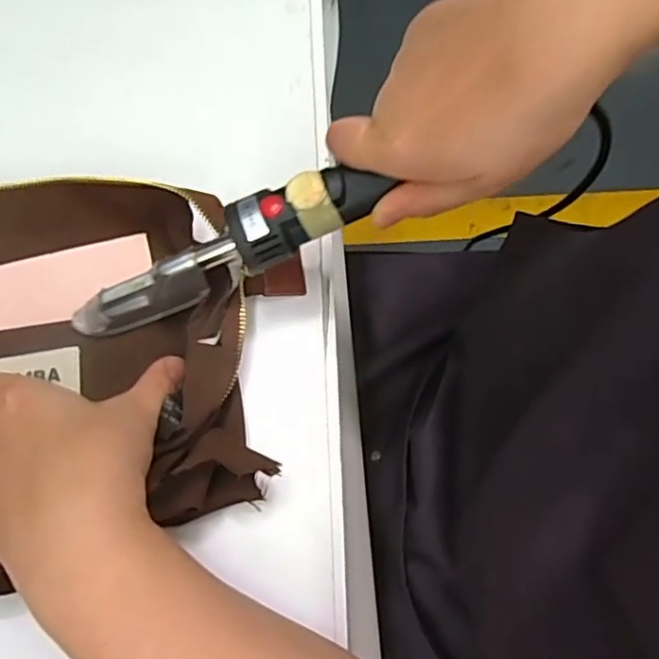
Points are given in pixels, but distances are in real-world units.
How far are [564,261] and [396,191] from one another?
0.088 metres

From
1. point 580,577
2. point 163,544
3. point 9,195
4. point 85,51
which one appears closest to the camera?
point 580,577

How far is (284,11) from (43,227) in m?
0.241

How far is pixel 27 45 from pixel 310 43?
209mm

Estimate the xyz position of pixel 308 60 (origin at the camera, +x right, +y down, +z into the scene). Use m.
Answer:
(-0.016, -0.193, 0.450)

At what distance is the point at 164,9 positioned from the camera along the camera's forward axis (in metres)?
0.461

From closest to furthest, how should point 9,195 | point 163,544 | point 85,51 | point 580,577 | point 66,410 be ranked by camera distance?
point 580,577 < point 163,544 < point 66,410 < point 9,195 < point 85,51

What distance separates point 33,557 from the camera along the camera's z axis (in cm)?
23.4

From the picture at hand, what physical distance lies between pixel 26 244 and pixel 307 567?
25.5 cm

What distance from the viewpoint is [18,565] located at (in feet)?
0.777

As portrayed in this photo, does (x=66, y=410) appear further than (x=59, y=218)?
No

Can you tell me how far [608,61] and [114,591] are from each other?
0.912 feet

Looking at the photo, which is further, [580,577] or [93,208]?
[93,208]

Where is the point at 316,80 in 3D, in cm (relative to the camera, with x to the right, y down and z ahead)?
(-1.1, -17.6, 44.5)

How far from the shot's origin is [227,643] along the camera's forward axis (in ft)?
0.766

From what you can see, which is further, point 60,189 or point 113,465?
point 60,189

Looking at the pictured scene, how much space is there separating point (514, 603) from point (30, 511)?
19.9cm

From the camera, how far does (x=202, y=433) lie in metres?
0.327

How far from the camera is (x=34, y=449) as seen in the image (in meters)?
0.257

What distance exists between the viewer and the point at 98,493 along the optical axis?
0.817 feet

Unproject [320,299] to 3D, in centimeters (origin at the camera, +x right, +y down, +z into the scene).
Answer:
(-0.7, -1.8, 37.6)

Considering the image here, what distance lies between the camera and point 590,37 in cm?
24.9

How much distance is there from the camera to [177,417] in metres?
0.310
